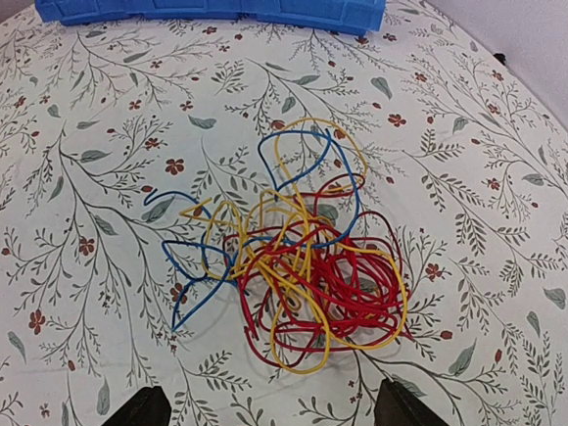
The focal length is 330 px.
The left-right offset of the smooth blue plastic bin at <355, 17> with respect to the end effector is 0.093 meters right.
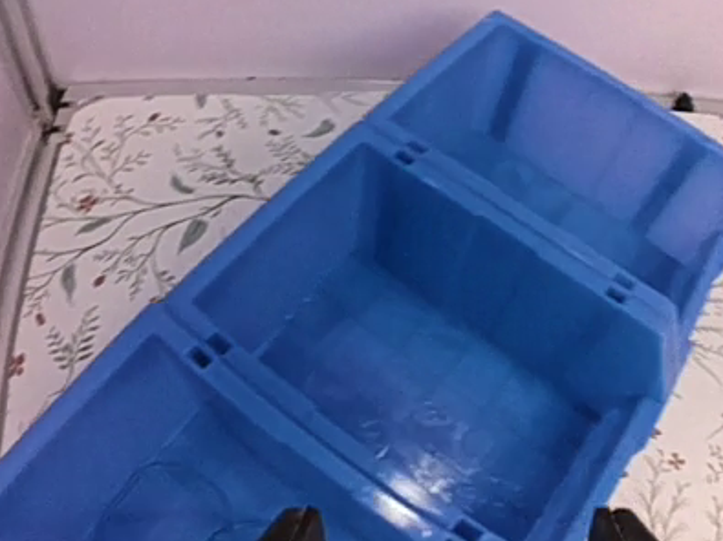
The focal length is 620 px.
The left-right offset of the smooth blue plastic bin at <114, 518> with respect to the end effector is 0.193 meters left.
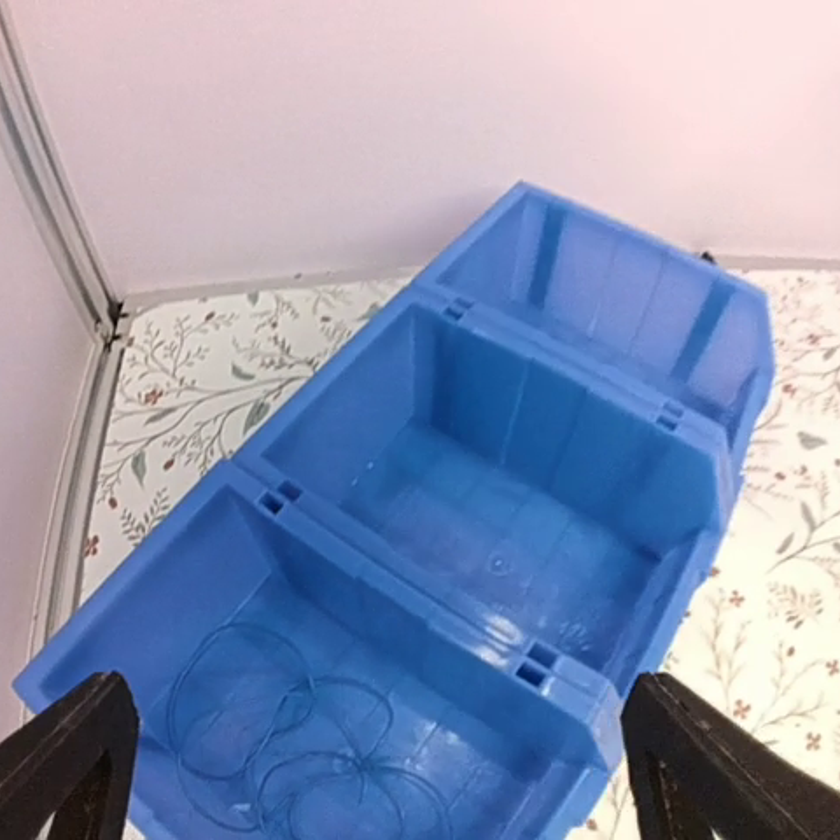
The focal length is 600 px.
The left-right offset of the blue bin at <482, 429> with respect to the end effector is 0.067 meters right.
